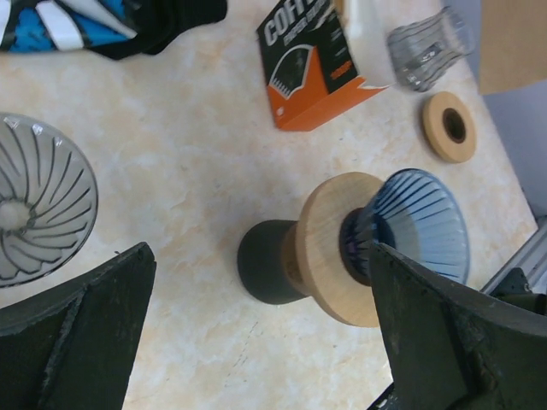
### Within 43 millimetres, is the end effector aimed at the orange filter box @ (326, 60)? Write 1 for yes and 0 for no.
0

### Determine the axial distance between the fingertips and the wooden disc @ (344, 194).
108 millimetres

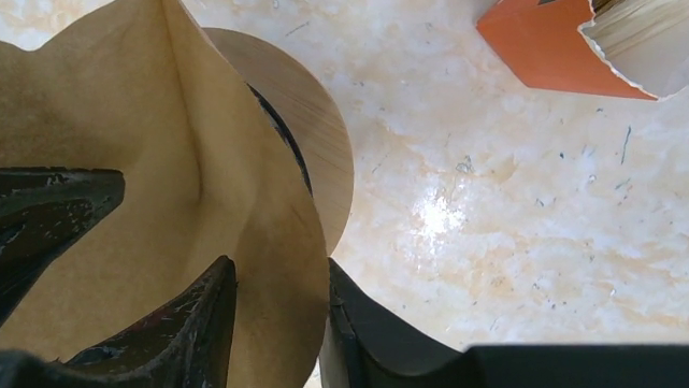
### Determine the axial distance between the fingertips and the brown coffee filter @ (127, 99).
22 millimetres

